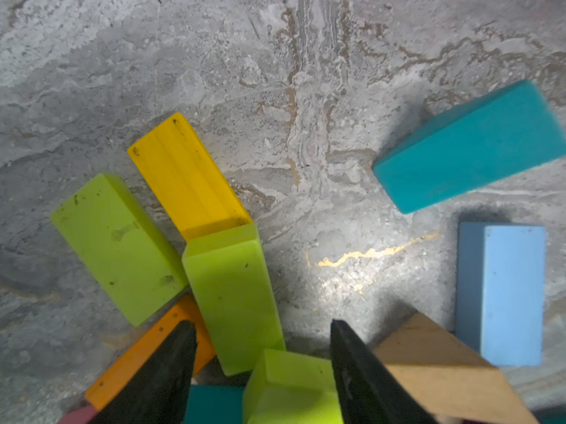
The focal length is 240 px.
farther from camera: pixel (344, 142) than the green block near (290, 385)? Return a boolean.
True
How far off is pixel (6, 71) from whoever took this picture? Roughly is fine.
0.10 metres or so.
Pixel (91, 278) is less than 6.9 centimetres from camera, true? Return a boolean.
False
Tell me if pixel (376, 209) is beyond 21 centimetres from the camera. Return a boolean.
False
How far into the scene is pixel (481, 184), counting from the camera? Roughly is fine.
I'd say 0.10 metres.
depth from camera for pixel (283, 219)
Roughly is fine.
0.12 metres from the camera.
